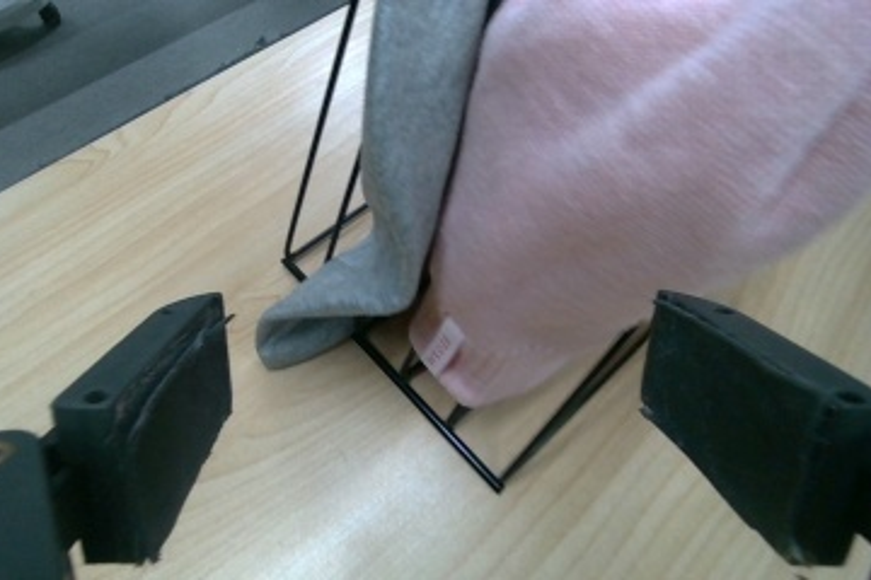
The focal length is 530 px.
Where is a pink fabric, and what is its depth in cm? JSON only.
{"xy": [676, 138], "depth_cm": 10.3}
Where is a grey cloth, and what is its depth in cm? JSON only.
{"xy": [427, 32], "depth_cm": 13.7}
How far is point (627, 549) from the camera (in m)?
0.207
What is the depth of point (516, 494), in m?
0.221
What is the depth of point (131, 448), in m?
0.065
